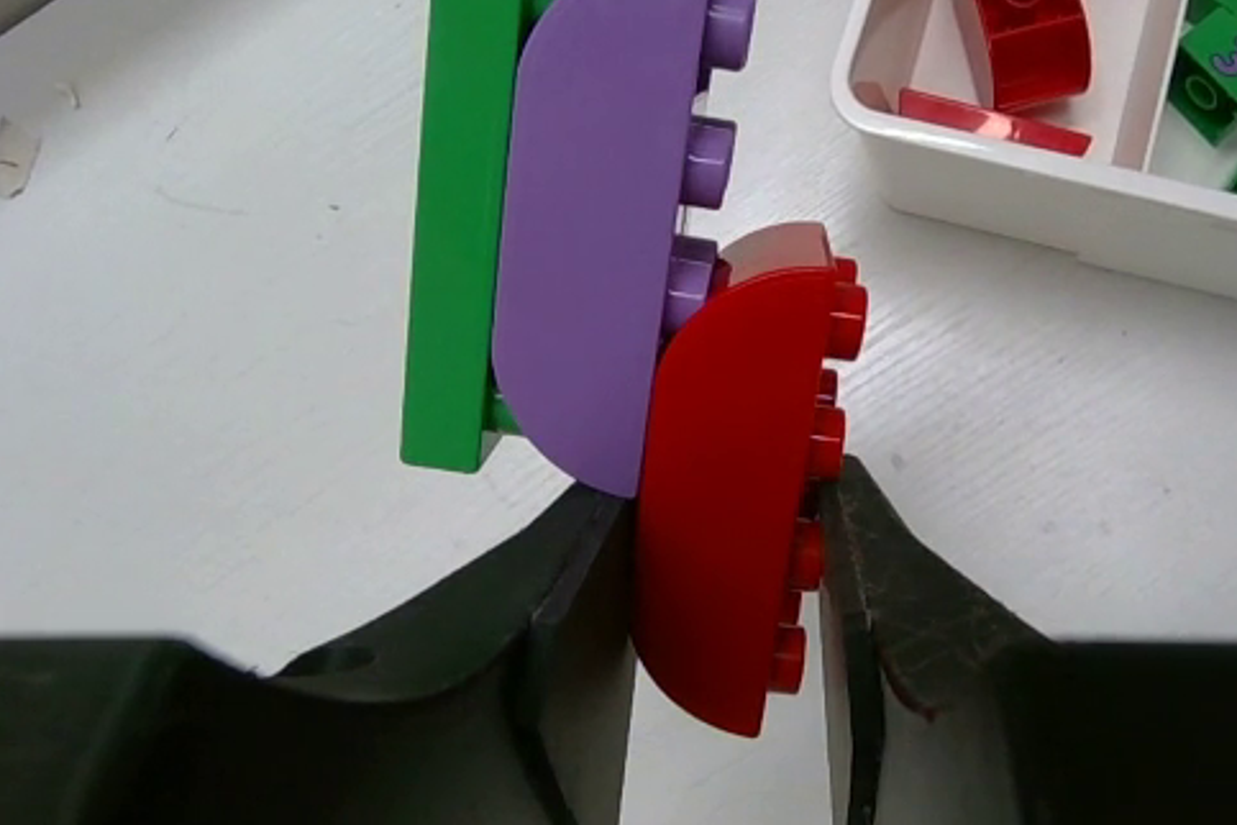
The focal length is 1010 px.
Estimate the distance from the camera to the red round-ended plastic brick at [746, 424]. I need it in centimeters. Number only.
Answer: 11.9
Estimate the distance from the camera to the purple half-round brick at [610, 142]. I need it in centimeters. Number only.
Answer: 10.9
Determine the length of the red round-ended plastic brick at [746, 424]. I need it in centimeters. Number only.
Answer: 6.4
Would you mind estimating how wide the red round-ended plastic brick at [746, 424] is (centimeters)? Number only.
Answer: 1.9
